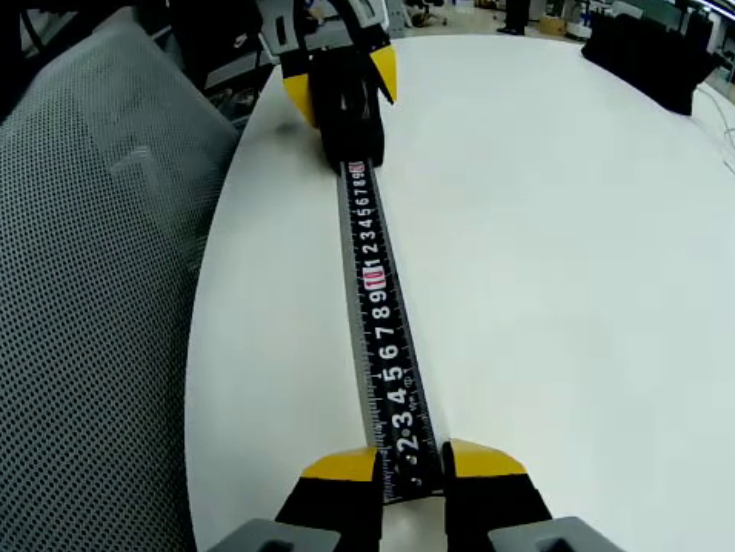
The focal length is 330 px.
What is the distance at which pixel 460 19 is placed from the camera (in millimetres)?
3046

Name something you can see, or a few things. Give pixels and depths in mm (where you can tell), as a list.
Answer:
- case (343, 125): 207 mm
- grey mesh chair (54, 317)

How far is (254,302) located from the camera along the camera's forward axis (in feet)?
0.595

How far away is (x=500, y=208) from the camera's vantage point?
19.5cm

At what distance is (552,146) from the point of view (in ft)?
0.757

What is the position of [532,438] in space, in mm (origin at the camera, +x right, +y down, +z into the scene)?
(70, 71, 115)

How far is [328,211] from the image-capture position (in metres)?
0.215

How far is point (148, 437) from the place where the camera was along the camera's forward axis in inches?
5.33

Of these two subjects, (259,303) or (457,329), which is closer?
(457,329)

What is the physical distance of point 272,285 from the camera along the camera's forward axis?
0.611 ft

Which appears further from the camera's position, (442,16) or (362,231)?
(442,16)

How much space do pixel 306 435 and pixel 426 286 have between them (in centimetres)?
9.6

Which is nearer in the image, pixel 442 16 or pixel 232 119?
pixel 232 119

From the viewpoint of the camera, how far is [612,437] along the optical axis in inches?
4.14

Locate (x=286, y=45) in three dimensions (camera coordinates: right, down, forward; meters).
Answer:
(-0.067, -0.178, 0.201)

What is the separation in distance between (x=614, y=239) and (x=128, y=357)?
31.0cm

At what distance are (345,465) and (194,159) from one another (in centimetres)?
29.2

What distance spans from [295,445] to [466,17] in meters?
4.611
